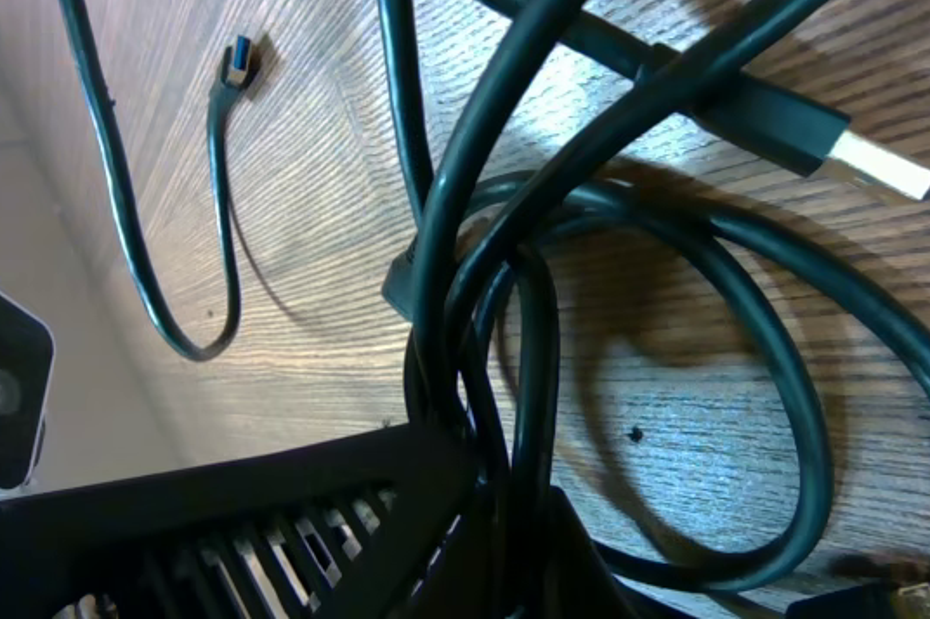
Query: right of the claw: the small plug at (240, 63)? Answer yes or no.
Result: No
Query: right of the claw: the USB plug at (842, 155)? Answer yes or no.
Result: Yes
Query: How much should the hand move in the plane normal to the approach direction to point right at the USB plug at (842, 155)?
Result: 44 mm right and 58 mm up
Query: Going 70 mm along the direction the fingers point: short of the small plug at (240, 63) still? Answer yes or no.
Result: Yes
